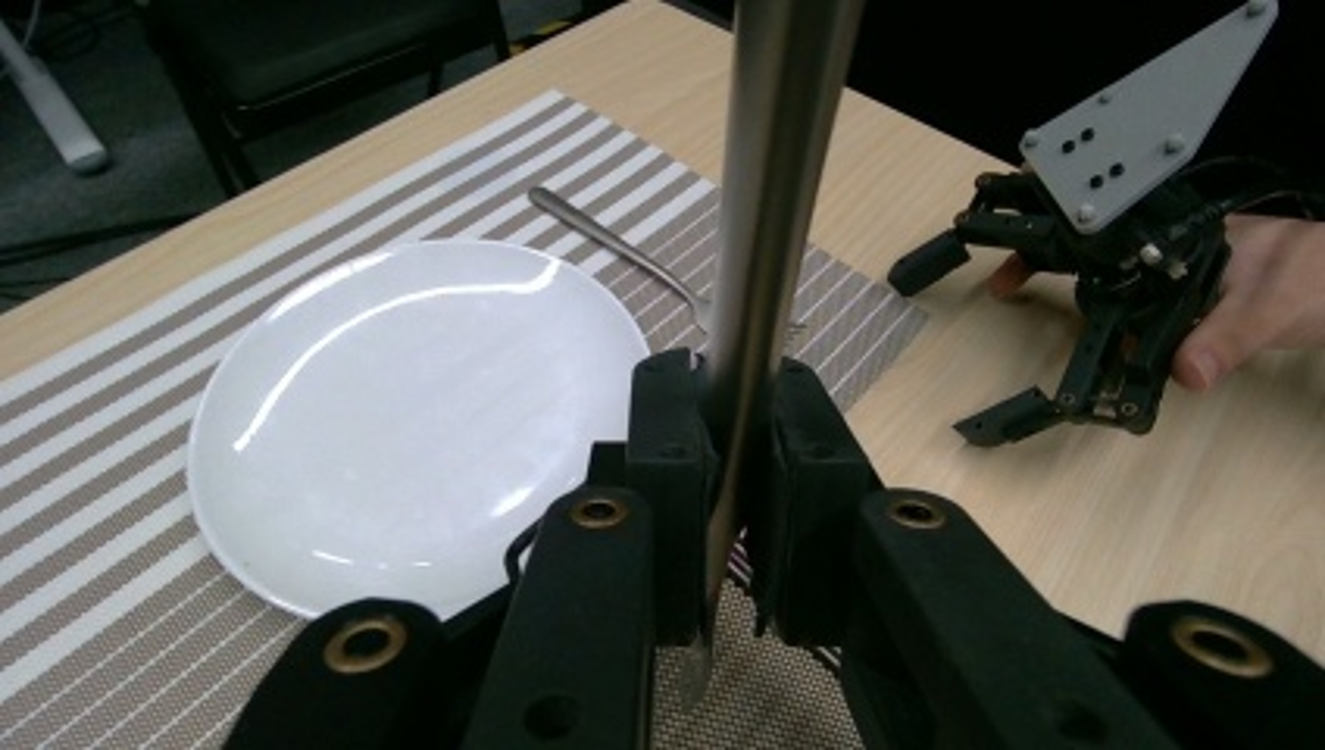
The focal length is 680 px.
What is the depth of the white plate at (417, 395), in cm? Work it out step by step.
Physical span: about 19.8 cm
Edge pixels: (261, 592), (542, 253)
Span in pixels = sqrt((542 - 261)^2 + (592 - 253)^2) = 440 px
Distance = focal length * physical span / span in pixels = 680 * 19.8 / 440 = 30.6 cm
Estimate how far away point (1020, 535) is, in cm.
29.3
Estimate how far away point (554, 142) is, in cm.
43.9
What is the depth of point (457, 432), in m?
0.306
